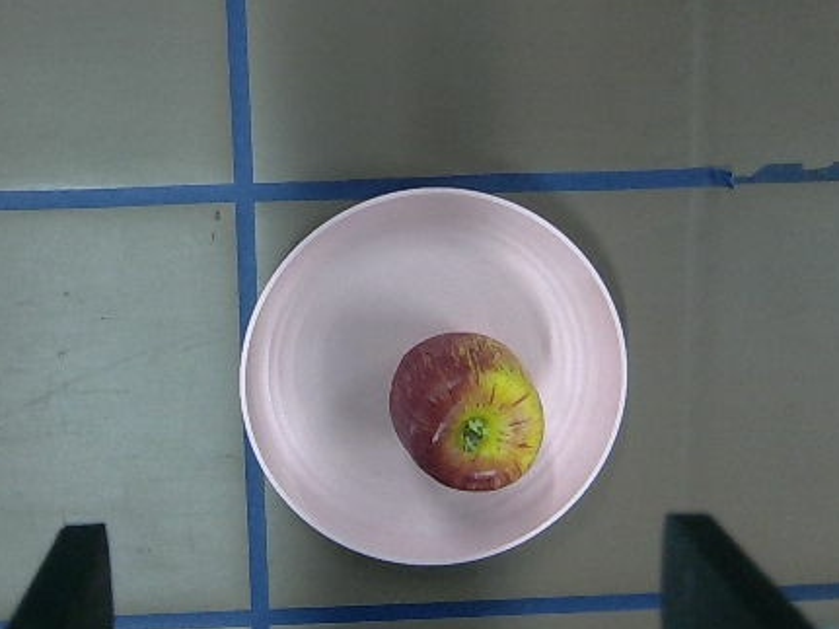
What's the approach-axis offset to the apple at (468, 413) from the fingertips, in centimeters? 24.8
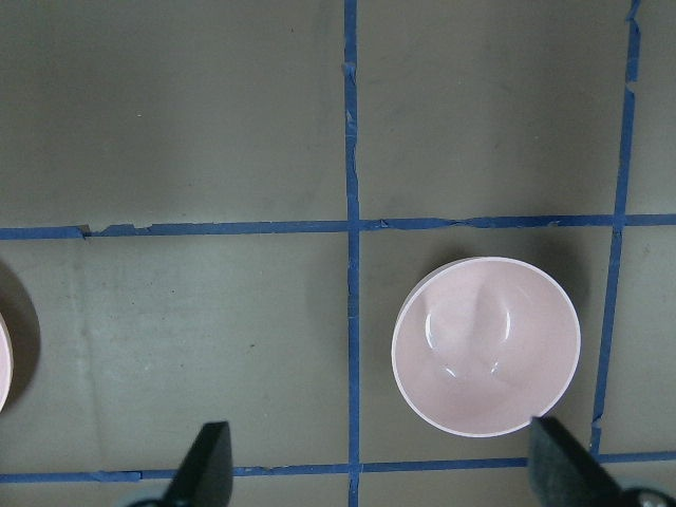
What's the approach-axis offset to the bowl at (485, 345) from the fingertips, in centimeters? 28.1
